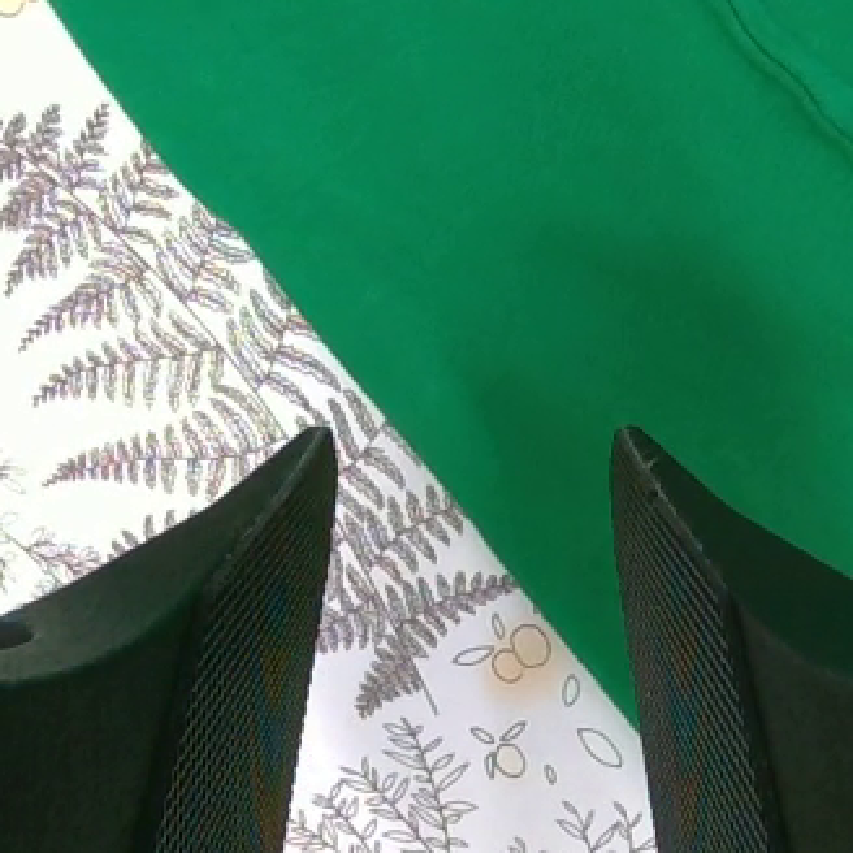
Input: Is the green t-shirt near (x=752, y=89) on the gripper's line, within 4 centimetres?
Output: No.
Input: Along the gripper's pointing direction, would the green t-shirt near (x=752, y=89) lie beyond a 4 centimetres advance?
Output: Yes.
